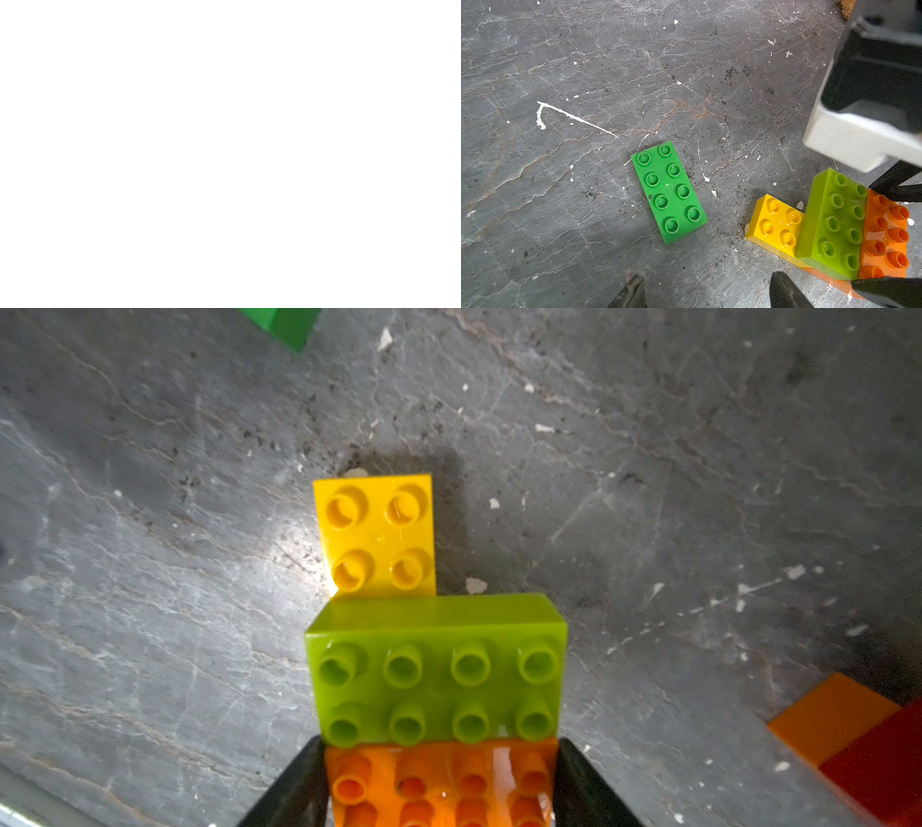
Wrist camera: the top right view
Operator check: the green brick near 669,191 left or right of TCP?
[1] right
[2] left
[2] left
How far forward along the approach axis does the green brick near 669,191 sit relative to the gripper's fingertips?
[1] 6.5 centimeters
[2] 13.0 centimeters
[1] 6.5 centimeters
